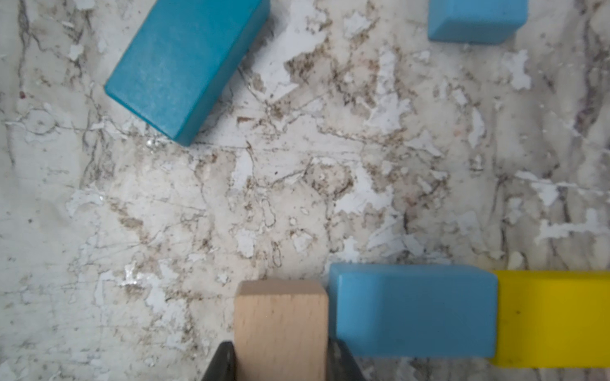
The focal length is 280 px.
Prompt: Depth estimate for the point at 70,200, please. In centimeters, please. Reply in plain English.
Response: The point at 70,200 appears at a camera distance of 9.8 centimeters.

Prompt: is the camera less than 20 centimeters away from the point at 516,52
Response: Yes.

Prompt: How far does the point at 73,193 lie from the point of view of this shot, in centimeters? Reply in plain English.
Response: The point at 73,193 has a depth from the camera of 9.8 centimeters.

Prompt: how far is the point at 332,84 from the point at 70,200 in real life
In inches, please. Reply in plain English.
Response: distance from the point at 70,200 to the point at 332,84 is roughly 4.4 inches

